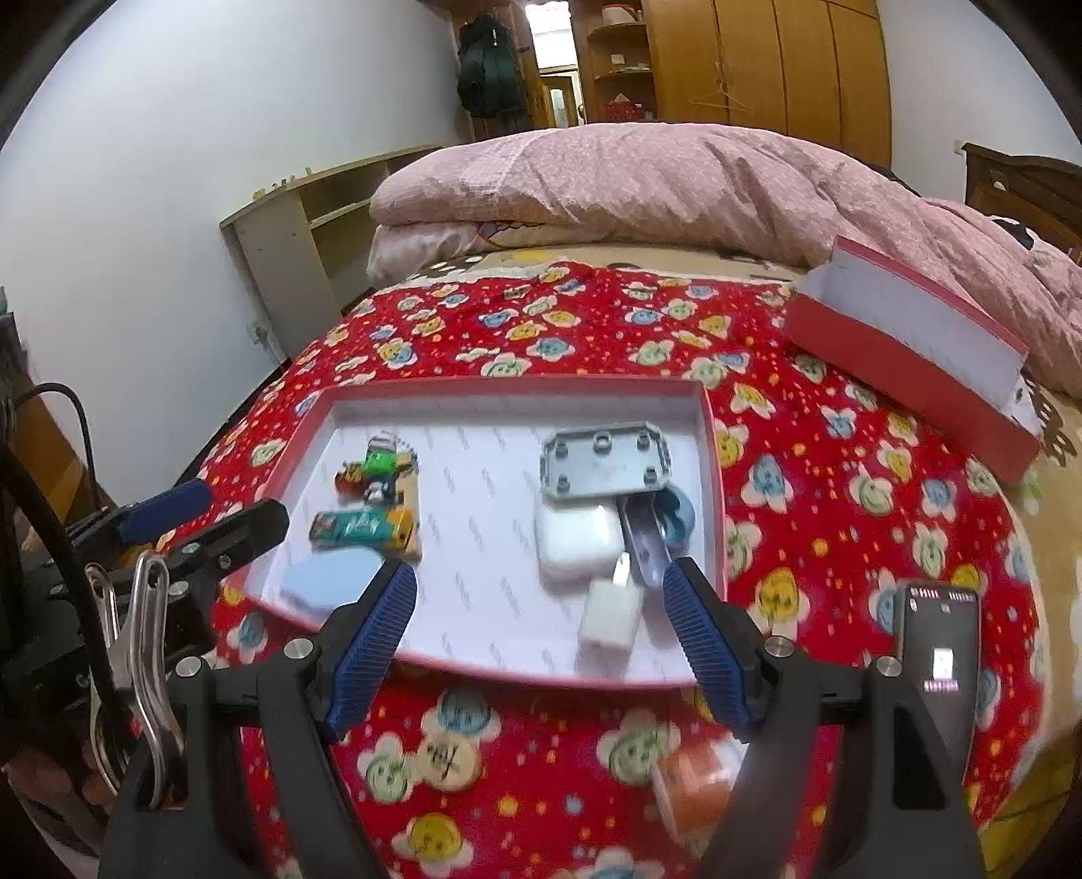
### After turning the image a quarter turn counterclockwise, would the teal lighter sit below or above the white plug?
below

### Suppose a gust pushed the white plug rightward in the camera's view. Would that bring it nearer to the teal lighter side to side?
no

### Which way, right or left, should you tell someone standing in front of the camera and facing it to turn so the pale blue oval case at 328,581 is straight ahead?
right

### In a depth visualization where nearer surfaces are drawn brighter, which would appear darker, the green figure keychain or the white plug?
the green figure keychain

